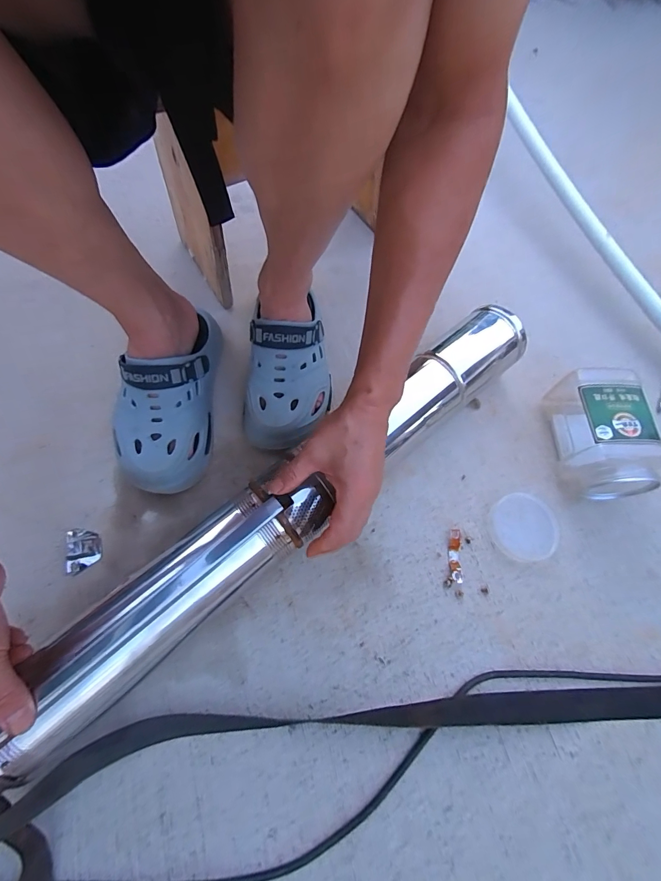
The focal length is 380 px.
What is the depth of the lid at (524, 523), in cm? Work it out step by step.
Opposite edges: (489, 528), (559, 528)
Real size ≈ 8.6 cm
Size in pixels = 559 - 489 = 70 px
Depth = focal length * real size / size in pixels = 380 * 8.6 / 70 = 46.7 cm
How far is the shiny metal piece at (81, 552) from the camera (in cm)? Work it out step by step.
Opposite edges: (75, 529), (75, 575)
Real size ≈ 5.2 cm
Size in pixels = 575 - 529 = 46 px
Depth = focal length * real size / size in pixels = 380 * 5.2 / 46 = 43.0 cm
